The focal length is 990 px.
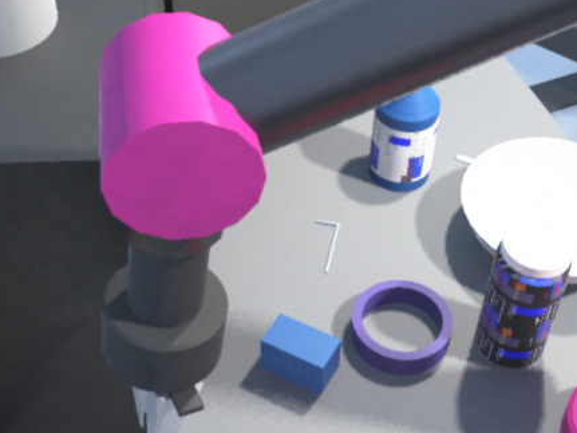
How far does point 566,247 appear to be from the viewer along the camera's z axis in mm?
822

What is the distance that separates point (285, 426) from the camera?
0.86 m

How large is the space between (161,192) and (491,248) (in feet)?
1.70

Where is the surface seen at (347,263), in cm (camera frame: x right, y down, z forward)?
(5.9, 4.7, 99.4)

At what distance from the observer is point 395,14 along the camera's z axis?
0.47m

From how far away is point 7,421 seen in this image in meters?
0.82

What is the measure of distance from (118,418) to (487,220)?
0.43 m

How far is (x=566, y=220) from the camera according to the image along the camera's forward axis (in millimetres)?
1037

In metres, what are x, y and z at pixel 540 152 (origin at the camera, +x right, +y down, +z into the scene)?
(0.269, -0.069, 1.050)

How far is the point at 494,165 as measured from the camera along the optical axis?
3.410 ft

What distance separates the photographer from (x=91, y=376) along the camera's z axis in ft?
2.58

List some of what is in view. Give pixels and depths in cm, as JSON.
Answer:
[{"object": "block", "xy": [300, 353], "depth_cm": 86.7}, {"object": "bottle", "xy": [404, 141], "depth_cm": 101.4}]

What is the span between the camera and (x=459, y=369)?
907mm
